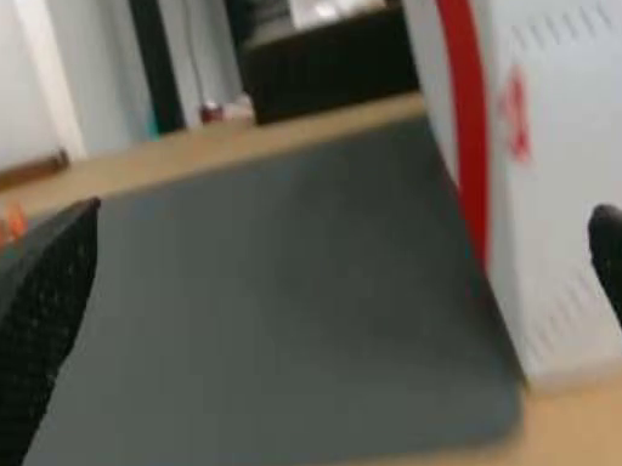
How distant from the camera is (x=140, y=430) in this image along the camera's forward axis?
0.871ft

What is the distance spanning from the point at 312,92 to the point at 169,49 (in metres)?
0.43

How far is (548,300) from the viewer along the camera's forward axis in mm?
207

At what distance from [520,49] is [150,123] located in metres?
1.02

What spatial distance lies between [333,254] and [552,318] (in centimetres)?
17.0

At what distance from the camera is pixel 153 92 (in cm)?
101.2

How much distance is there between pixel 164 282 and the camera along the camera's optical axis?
398 millimetres

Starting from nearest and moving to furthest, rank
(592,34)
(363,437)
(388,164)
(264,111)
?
(592,34) → (363,437) → (388,164) → (264,111)

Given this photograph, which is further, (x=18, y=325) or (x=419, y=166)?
(x=419, y=166)

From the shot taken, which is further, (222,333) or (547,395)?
(222,333)

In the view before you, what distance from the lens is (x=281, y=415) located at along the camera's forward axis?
247 millimetres

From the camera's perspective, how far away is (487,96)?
0.668ft

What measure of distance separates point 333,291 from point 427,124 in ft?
0.85

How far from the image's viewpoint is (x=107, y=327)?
0.36m

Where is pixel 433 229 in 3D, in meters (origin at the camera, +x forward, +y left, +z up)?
(0.354, -0.072, 0.001)

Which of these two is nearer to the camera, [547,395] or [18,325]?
[18,325]

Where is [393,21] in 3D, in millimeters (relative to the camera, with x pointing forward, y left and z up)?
(638, -89, 174)

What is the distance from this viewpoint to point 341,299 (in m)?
0.31

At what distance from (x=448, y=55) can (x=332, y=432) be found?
128 mm

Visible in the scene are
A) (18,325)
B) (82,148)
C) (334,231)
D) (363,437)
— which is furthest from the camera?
(82,148)

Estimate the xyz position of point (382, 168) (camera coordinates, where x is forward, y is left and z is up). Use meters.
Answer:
(0.475, -0.056, 0.039)

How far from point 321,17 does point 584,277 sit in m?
0.55

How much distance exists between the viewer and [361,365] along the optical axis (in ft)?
0.86
